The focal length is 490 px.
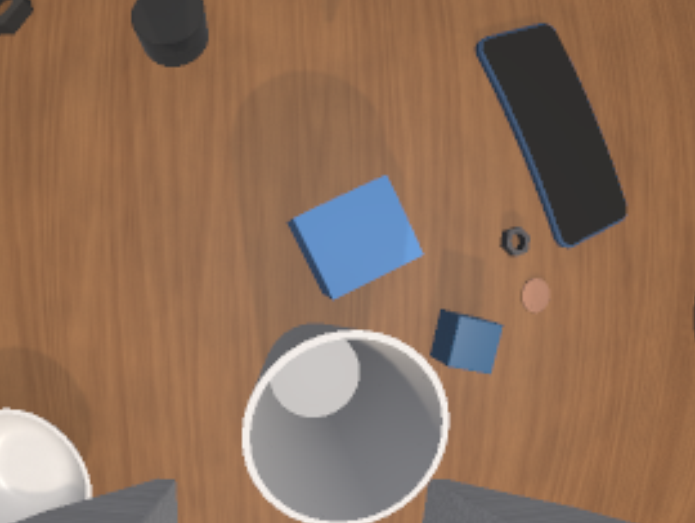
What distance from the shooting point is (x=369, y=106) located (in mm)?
280

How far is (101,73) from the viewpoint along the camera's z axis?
24.8 centimetres

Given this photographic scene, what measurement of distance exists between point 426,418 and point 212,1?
0.25 m

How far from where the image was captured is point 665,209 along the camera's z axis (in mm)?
329

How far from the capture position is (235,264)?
0.27 m

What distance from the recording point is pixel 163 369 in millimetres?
259

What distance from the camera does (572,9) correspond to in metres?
0.31

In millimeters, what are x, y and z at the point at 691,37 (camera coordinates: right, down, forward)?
(304, -207, 337)

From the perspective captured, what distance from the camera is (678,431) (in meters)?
0.34

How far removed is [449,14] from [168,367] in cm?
27.6

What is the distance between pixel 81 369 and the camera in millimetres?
249

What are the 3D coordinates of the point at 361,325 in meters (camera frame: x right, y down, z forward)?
(0.008, 0.037, 0.282)
